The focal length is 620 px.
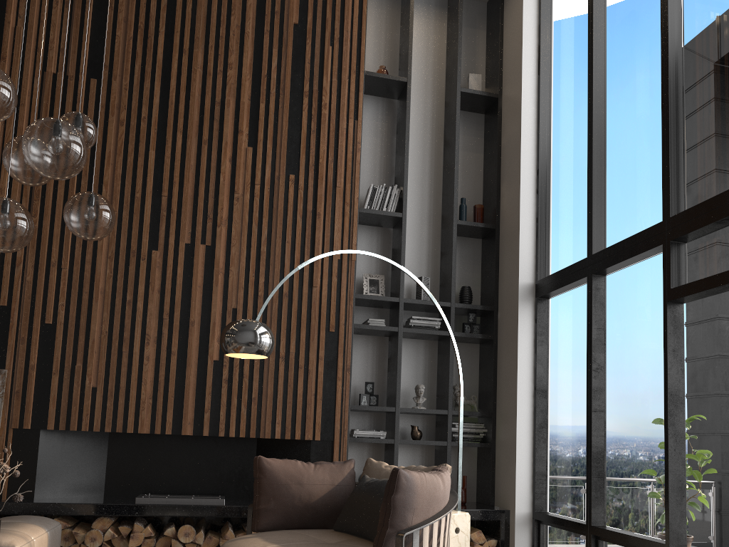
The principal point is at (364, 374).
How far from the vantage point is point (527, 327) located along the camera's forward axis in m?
5.61

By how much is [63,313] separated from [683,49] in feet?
16.0

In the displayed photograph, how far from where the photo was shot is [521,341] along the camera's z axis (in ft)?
18.3

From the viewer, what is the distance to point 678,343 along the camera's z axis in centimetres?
395

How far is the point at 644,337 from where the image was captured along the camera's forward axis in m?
4.31

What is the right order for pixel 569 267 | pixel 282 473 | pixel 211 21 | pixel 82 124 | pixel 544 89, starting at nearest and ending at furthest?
1. pixel 82 124
2. pixel 282 473
3. pixel 569 267
4. pixel 211 21
5. pixel 544 89

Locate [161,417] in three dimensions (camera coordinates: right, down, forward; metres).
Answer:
(-1.66, 0.35, 5.10)

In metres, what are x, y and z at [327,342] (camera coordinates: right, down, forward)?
(-0.32, -0.28, 5.47)

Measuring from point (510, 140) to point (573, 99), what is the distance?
0.73 metres

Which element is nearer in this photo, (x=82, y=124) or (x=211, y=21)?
(x=82, y=124)

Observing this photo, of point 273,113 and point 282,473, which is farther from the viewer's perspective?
point 273,113

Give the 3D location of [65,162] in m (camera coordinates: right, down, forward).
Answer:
(-1.17, -0.83, 2.44)

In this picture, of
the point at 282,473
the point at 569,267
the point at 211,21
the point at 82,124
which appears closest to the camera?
the point at 82,124

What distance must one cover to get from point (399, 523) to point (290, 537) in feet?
2.86

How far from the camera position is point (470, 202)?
6439 millimetres

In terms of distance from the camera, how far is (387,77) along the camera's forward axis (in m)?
5.99

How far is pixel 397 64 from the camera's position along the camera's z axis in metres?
6.39

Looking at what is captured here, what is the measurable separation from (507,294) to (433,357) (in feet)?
3.09

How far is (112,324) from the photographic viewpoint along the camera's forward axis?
5.08m

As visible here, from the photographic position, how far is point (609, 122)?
488 cm

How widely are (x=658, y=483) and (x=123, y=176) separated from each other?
473cm

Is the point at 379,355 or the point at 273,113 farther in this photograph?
the point at 379,355

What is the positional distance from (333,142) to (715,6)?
3027 millimetres
